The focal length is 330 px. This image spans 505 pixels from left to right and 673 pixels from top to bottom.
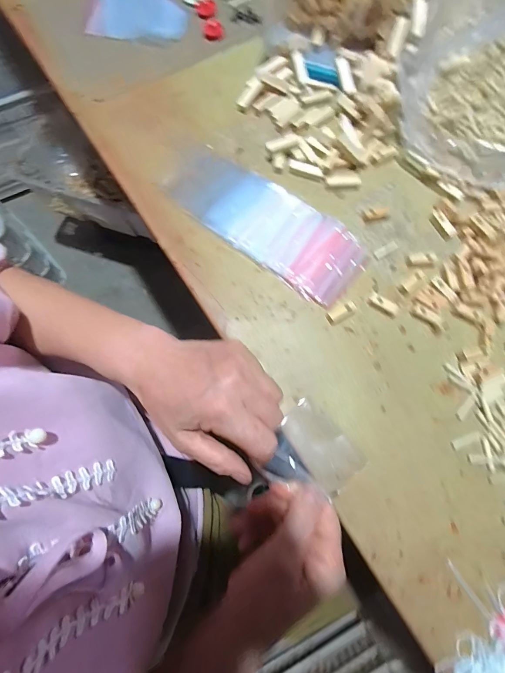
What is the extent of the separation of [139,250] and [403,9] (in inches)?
41.76

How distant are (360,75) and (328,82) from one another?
1.83 inches

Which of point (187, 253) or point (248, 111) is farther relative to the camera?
point (248, 111)

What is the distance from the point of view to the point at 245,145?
414 mm

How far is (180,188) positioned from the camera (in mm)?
394

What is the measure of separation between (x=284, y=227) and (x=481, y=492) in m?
0.326

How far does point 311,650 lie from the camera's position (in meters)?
0.544

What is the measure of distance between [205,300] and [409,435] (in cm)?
24.6

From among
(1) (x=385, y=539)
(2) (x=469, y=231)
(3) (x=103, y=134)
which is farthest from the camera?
(3) (x=103, y=134)

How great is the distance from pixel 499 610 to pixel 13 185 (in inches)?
62.80

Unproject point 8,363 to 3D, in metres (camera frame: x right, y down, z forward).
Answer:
(-0.201, 0.022, 0.273)

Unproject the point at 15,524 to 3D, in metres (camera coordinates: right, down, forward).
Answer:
(-0.130, 0.104, 0.182)

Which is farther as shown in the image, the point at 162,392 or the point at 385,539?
the point at 385,539

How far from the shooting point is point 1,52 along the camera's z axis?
1173mm

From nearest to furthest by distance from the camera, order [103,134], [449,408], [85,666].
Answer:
[85,666] < [449,408] < [103,134]

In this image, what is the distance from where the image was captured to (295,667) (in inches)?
20.83

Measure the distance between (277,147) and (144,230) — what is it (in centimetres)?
67.1

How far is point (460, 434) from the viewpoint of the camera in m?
0.320

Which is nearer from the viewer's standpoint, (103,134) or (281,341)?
(281,341)

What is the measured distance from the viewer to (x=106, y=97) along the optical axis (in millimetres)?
429

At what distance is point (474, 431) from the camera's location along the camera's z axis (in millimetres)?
320

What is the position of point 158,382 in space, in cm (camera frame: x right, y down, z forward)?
(-7.2, 3.5, 25.2)

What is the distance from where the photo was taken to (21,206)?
1229mm
